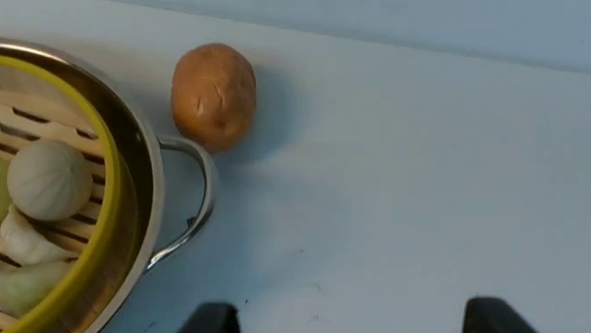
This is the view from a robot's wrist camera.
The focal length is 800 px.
| the spot at (78, 258) depth from viewpoint | 50.4 centimeters |
| direct distance the spot at (42, 305)–the spot at (355, 18) | 33.8 centimeters |
| the spot at (355, 18) z distance from camera | 65.0 centimeters |
| estimated depth of the spot at (272, 84) | 63.2 centimeters |
| the spot at (588, 97) range from camera | 62.4 centimeters |
| camera-to-spot at (42, 305) distance | 44.9 centimeters |
| range to the spot at (283, 249) | 55.3 centimeters |
